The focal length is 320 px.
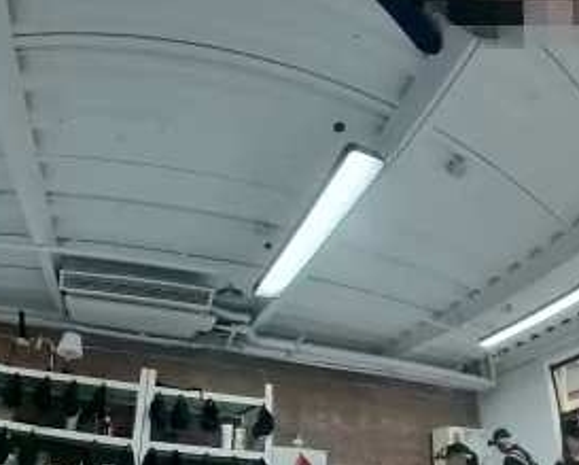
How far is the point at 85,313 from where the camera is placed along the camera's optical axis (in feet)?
8.60

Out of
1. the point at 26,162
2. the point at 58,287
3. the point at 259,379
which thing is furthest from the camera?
the point at 259,379

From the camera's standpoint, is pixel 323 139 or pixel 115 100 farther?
pixel 323 139

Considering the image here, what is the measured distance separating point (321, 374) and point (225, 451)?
6.179 feet

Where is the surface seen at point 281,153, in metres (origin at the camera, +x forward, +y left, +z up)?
(2.186, 0.039, 0.483)

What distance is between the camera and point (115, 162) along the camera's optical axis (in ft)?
6.51

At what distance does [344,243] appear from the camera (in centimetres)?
285.7

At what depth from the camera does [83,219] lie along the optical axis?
7.430 ft

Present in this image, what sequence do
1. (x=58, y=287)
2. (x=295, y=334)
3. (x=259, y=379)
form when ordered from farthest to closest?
(x=295, y=334), (x=259, y=379), (x=58, y=287)

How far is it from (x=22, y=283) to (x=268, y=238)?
102.03 inches

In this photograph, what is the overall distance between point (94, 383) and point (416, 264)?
9.682 ft

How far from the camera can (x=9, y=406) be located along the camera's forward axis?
1511 millimetres

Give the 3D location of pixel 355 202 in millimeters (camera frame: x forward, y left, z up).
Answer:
(1966, -356, 165)

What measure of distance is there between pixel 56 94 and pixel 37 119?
22.5 centimetres

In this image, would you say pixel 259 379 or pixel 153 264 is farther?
pixel 259 379

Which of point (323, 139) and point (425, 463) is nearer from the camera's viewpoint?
point (323, 139)

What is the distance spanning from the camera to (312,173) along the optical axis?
232.2cm

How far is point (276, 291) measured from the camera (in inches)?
99.10

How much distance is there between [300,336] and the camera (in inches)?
154.48

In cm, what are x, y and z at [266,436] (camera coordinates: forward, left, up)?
(227.0, 7.3, -155.8)

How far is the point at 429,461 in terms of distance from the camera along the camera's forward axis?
373.3 cm

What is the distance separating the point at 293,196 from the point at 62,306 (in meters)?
2.45

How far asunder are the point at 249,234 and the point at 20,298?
267.4cm
